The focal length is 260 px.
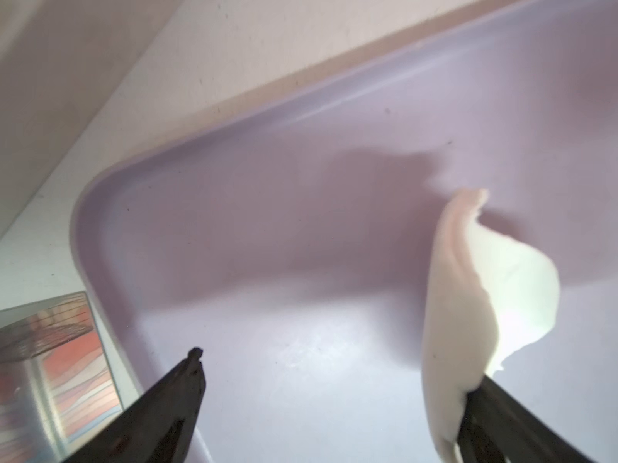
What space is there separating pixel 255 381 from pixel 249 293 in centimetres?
4.7

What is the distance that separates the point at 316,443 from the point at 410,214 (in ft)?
0.43

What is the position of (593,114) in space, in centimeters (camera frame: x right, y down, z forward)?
(14.8, -5.7, 12.6)

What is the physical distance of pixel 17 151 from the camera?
10.6cm

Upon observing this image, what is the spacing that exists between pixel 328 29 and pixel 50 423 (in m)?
0.24

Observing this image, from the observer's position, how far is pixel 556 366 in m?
0.14

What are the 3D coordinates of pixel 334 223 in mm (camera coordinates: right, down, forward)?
(13, -4, 134)

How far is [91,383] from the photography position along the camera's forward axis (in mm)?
144

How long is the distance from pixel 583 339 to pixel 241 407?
0.646ft

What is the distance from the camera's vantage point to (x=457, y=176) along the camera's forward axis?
13.0 centimetres

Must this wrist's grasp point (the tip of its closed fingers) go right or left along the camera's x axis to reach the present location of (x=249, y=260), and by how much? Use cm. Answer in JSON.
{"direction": "left", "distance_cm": 3.5}

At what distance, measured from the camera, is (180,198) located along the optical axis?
13.2 centimetres

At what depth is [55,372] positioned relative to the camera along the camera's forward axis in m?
0.14

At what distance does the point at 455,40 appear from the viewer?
122 mm

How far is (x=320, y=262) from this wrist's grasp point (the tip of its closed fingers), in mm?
53

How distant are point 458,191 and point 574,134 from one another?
0.07m

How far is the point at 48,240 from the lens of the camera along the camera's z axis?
0.440 ft

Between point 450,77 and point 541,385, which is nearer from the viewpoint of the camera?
point 450,77

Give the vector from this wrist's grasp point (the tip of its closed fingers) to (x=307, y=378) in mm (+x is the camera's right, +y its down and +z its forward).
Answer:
(-5, 27, 49)

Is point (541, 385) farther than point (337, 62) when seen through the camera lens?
Yes

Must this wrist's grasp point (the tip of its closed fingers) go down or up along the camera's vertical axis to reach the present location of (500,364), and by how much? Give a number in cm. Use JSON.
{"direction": "down", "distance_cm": 2.2}

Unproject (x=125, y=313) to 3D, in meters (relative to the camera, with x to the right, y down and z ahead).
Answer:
(-0.095, 0.039, 0.140)

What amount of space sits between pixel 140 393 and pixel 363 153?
0.550 feet

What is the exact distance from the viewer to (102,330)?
0.14 m

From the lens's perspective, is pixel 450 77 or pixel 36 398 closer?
pixel 450 77
